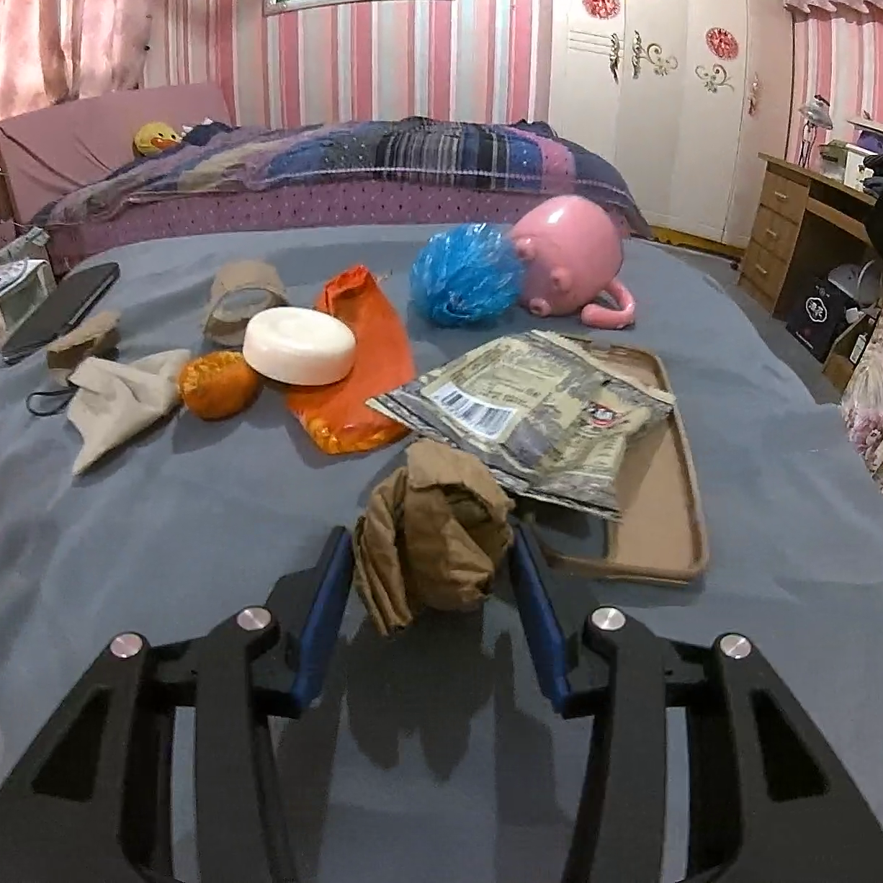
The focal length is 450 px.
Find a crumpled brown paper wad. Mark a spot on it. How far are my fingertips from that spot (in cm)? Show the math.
Where the fingertips would meet: pixel (432, 541), depth ≈ 12.9 cm
Crumpled brown paper wad: pixel (434, 534), depth ≈ 10.5 cm
Forward = object depth - fingertip depth = 10.5 - 12.9 = -2.4 cm
Right of the fingertips ≈ 0.0 cm
Down from the fingertips ≈ -0.9 cm
Total distance = sqrt(forward^2 + right^2 + down^2) = sqrt((-2.4)^2 + 0.0^2 + (-0.9)^2) = 2.6 cm
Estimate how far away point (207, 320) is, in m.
0.244
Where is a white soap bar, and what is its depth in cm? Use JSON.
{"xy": [298, 345], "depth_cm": 21.1}
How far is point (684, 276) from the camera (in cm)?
35.7
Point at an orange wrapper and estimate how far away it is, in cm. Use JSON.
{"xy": [359, 372], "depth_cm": 22.3}
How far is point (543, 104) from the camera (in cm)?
229.1
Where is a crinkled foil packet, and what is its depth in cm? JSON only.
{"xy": [536, 415], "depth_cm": 16.7}
